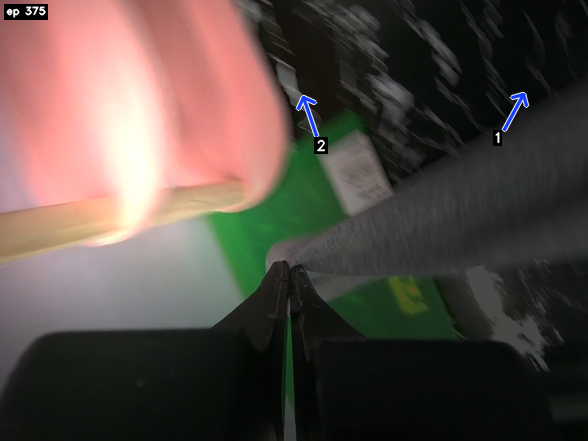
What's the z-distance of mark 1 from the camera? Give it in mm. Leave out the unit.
290
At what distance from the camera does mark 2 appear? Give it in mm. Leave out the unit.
383
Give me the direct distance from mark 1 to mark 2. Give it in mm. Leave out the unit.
203
